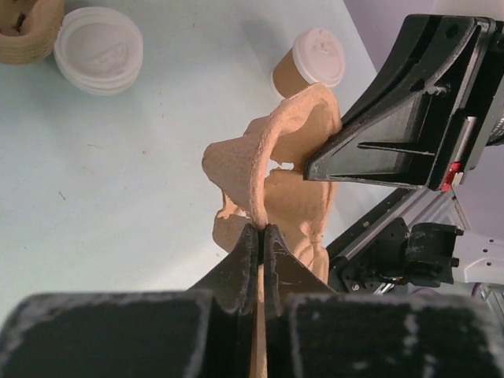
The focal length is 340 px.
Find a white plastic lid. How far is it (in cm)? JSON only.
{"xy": [318, 51], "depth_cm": 48.0}
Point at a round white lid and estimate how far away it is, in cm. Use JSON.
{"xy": [100, 39], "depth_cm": 38.8}
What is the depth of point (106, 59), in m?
0.385
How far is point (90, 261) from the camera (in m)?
0.370
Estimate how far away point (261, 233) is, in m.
0.133
